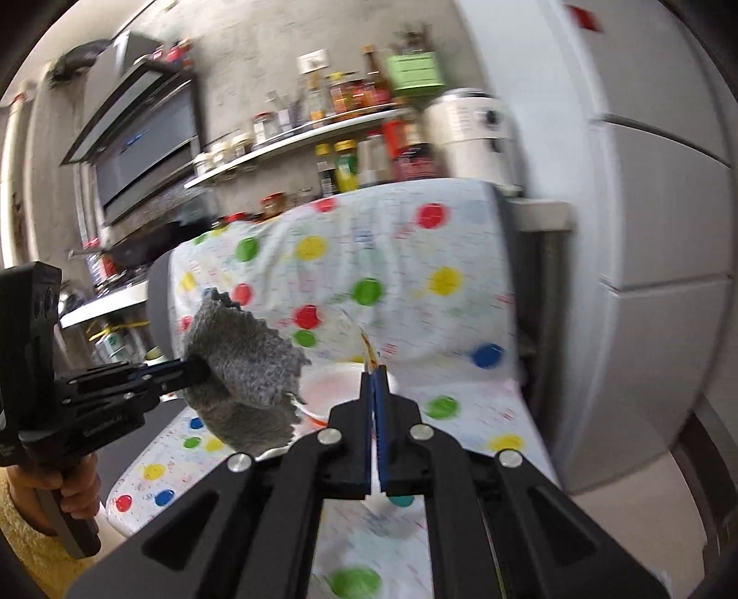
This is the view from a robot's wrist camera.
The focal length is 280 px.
Could you estimate how far the point at (453,446) is from the camera (cm)? A rough figure will do. Leave out the unit.

7

Do you see a balloon-print plastic sheet anywhere?

Yep

Going by depth from the camera, is the white foam bowl the nearer one relative to the point at (540,397)?

Yep

